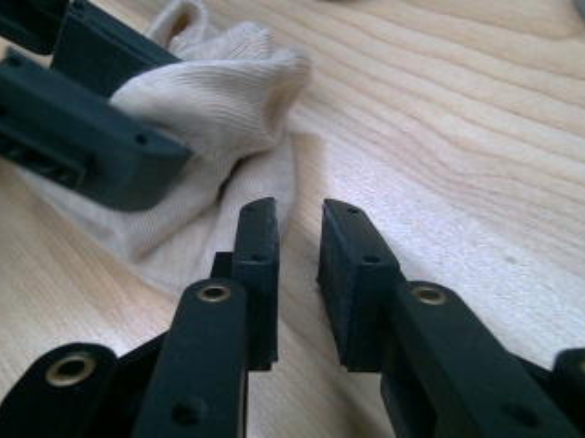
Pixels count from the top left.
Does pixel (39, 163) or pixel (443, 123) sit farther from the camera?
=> Pixel (443, 123).
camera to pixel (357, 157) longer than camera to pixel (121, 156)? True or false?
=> True.
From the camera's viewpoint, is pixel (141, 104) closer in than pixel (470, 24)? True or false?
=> True.
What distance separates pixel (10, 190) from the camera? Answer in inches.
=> About 5.7 in.
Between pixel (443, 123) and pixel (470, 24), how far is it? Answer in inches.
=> About 1.8 in.
